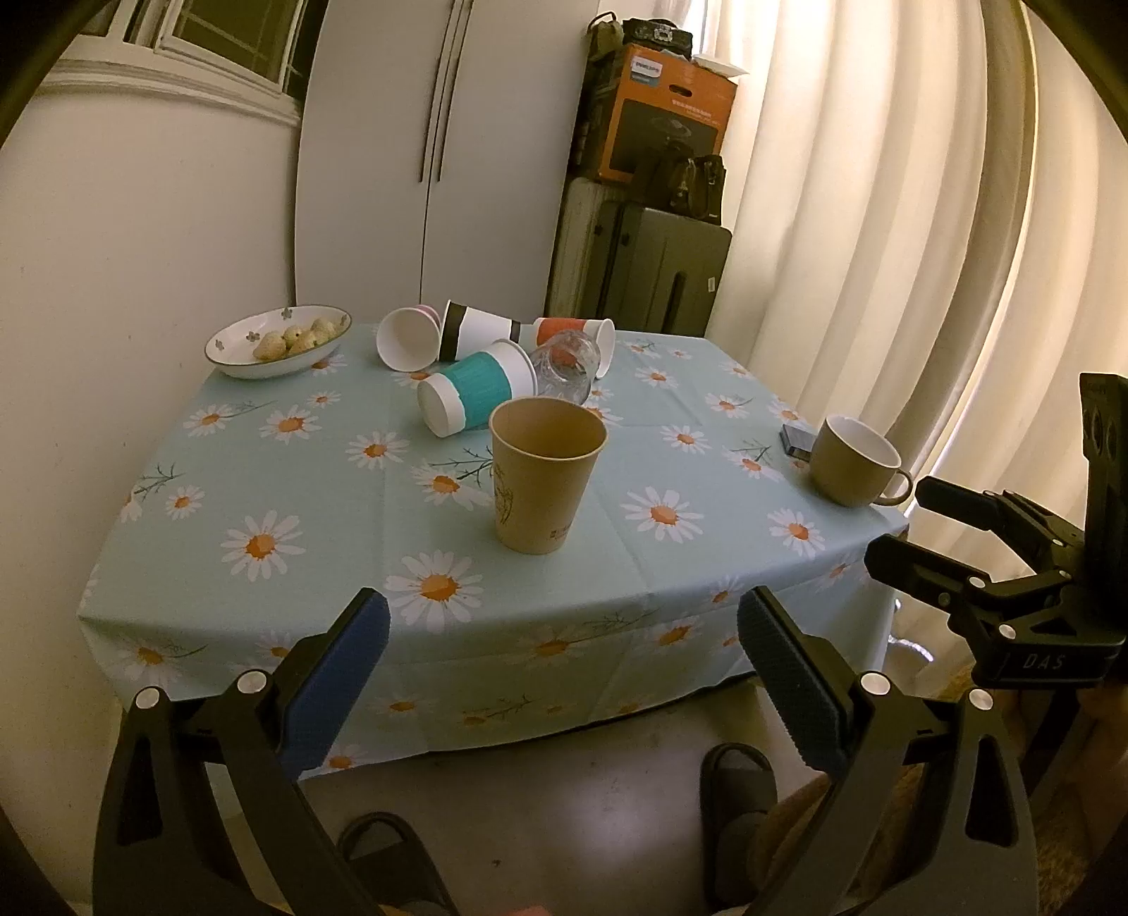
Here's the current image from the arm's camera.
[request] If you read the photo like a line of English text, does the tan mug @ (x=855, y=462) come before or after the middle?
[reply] After
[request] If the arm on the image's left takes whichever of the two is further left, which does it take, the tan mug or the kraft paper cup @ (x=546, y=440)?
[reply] The kraft paper cup
